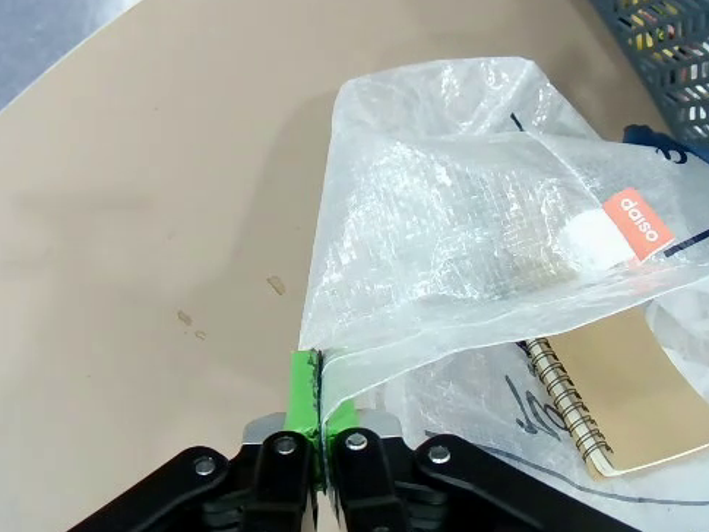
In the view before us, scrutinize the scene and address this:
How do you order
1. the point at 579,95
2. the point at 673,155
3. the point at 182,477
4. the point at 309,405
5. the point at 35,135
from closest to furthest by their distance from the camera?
the point at 182,477, the point at 309,405, the point at 673,155, the point at 35,135, the point at 579,95

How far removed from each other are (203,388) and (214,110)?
0.555ft

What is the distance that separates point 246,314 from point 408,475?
0.228 meters

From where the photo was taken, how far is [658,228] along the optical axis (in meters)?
0.209

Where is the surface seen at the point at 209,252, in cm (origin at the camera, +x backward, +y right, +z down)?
(-30.6, -8.6, -0.8)

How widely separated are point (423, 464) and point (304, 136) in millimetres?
245

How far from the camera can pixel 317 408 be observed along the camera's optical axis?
0.127 m

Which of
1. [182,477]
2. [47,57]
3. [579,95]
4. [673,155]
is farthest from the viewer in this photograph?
[47,57]

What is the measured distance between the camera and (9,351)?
282 millimetres

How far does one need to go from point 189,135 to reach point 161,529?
0.829 feet

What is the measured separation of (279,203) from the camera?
0.313 meters

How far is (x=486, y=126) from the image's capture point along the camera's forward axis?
0.284 meters

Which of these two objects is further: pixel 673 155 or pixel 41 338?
pixel 41 338

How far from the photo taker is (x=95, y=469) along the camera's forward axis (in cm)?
30.3

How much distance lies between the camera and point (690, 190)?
22.8 cm

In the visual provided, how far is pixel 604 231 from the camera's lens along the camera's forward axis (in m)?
0.201

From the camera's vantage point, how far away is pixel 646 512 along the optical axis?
20.5cm

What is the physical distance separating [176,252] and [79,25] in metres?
1.017

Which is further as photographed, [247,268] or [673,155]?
[247,268]

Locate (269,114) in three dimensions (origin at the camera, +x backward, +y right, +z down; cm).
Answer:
(-30.5, -5.1, -9.0)

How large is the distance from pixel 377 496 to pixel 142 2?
30.7 centimetres

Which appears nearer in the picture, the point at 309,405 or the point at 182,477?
the point at 182,477

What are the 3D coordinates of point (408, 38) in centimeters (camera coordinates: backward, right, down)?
(-31.8, 3.5, -14.6)
